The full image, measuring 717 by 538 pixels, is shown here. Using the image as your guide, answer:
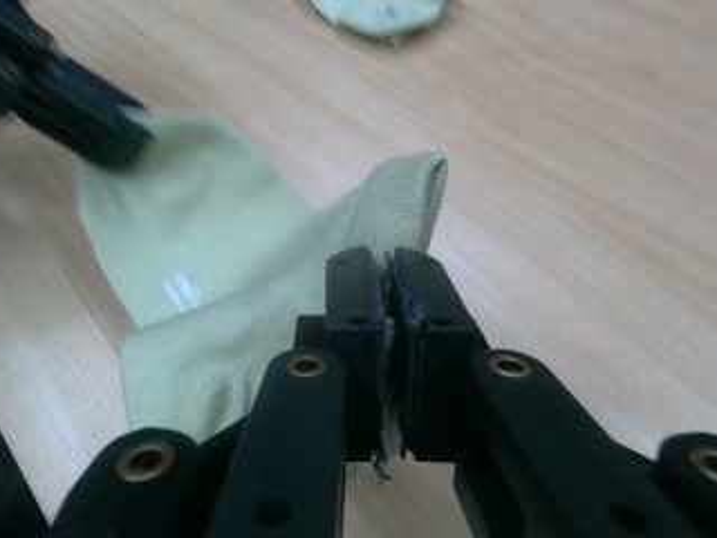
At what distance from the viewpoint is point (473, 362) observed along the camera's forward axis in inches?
2.82

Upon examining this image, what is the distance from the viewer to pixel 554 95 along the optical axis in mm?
267

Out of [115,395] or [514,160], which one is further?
[514,160]

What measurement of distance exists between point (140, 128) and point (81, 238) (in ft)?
0.24

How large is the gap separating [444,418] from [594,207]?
18.6cm

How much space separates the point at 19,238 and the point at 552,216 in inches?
9.74

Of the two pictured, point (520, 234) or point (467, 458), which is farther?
point (520, 234)

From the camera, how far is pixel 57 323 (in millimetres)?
197

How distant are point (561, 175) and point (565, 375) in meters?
0.10

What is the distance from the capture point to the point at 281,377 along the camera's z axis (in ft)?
0.21

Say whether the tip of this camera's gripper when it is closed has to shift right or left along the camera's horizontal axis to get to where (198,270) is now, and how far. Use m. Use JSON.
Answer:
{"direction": "left", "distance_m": 0.058}

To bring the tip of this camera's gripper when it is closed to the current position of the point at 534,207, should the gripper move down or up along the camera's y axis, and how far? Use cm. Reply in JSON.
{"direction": "up", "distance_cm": 3.5}

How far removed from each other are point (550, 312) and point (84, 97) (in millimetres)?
193

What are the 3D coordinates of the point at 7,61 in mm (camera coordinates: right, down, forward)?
(-117, -69, 155)

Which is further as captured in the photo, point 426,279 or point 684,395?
point 684,395

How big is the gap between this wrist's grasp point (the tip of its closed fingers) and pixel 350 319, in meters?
0.04

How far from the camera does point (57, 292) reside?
205 millimetres

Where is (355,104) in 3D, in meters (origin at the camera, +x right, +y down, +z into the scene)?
(-0.002, -0.089, 0.264)

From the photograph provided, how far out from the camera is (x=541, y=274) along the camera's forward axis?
21.0cm

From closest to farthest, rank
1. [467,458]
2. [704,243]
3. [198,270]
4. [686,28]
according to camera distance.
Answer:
[467,458] → [198,270] → [704,243] → [686,28]

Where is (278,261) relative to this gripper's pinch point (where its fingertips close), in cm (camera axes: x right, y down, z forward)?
(-3.1, -0.9, 6.1)

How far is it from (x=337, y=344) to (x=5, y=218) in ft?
0.75

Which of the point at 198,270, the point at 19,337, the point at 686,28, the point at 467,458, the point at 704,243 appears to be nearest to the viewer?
the point at 467,458

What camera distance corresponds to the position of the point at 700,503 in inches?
1.98

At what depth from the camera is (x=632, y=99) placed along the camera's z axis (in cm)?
26.5

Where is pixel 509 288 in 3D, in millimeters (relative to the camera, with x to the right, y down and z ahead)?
(63, 8, 206)

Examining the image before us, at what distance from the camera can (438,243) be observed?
0.22m
